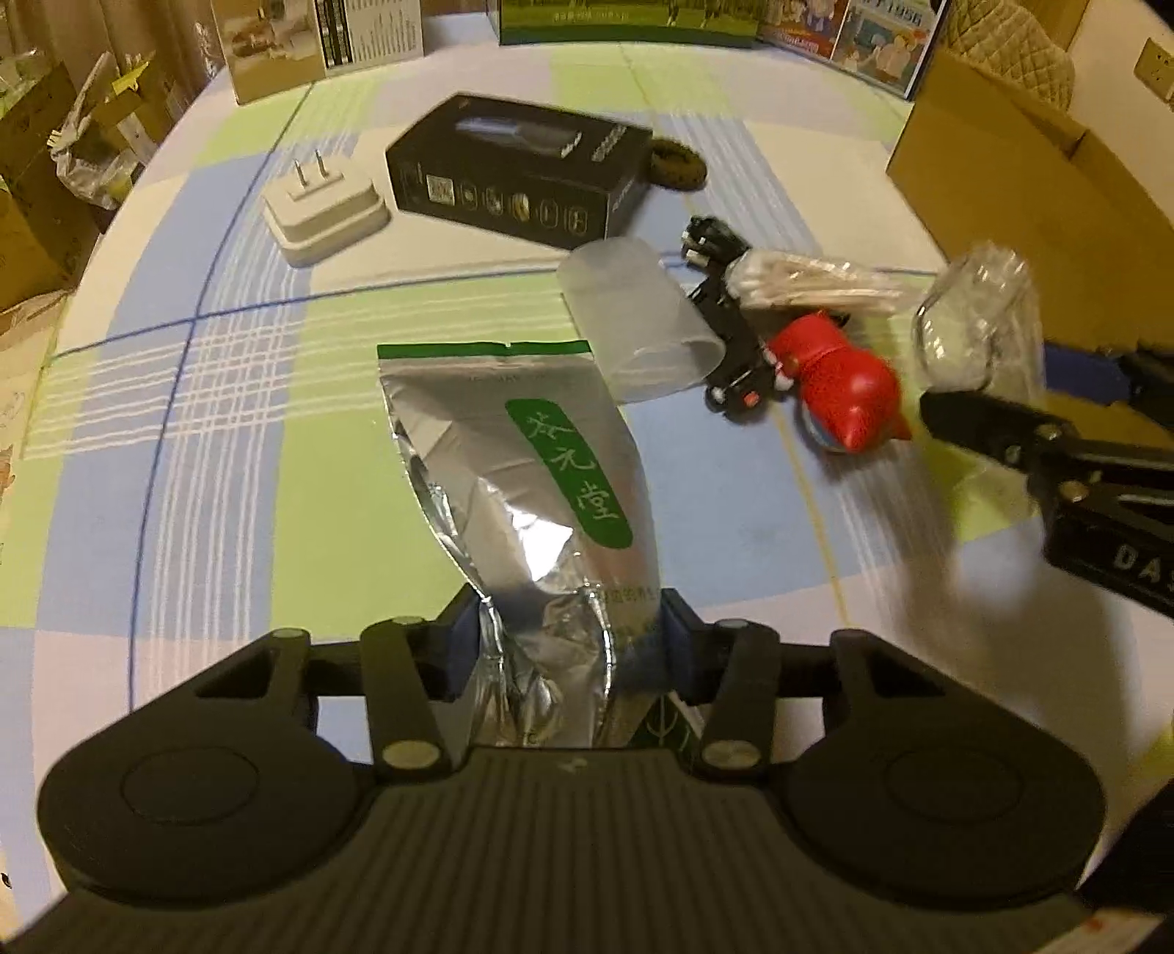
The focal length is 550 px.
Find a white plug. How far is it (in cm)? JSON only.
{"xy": [320, 213], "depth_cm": 24.3}
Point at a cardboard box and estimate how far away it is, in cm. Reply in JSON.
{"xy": [279, 44], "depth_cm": 31.5}
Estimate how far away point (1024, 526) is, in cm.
21.2
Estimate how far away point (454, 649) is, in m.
0.108
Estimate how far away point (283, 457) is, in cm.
21.0
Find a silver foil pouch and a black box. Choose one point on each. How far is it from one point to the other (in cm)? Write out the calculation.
Silver foil pouch: pixel (515, 445), depth ≈ 15.1 cm
Black box: pixel (540, 173), depth ≈ 23.5 cm
Offset in the image plane ≈ 13.4 cm
Depth offset = 23.5 − 15.1 = 8.4 cm
Total distance = √(offset in the image plane² + depth offset²) = √(13.4² + 8.4²) = 15.8 cm
